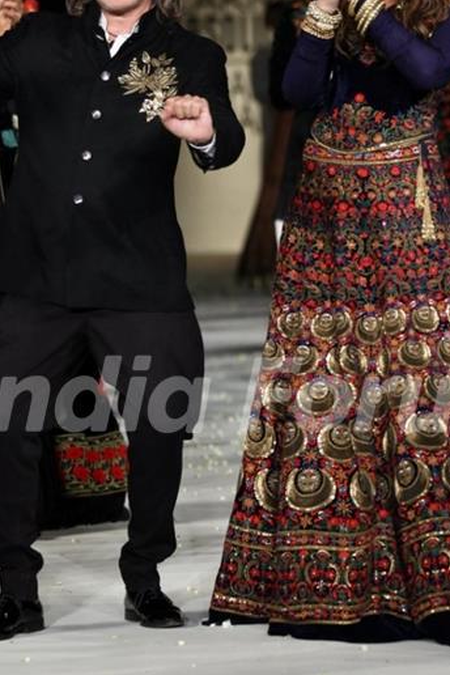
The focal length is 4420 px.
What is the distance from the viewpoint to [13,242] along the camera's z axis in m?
8.07

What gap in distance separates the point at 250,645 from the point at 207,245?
22.1 m

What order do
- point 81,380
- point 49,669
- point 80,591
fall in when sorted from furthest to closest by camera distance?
1. point 81,380
2. point 80,591
3. point 49,669

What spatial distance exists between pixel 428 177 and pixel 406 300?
10.2 inches

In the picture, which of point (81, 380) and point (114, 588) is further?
point (81, 380)

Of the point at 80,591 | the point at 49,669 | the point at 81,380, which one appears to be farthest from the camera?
the point at 81,380

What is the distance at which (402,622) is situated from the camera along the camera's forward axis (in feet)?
26.0

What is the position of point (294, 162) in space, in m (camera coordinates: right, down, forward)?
(0.21, -0.52, 13.19)

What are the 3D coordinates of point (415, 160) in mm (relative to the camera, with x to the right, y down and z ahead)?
(350, -325, 8115)

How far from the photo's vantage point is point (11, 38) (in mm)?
8188

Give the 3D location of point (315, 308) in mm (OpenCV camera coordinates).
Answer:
(167, -54, 8102)

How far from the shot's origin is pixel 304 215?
323 inches

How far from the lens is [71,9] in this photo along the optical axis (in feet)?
27.2

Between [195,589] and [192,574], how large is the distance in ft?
0.92

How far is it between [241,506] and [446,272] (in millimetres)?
572

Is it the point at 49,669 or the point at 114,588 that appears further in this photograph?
the point at 114,588

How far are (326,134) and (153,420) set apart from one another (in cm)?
65

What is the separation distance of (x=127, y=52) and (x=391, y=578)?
1.08 m

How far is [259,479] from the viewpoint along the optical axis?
319 inches

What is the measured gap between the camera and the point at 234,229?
97.7 ft

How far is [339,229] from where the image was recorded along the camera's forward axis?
26.6 feet

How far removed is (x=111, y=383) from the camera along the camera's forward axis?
318 inches
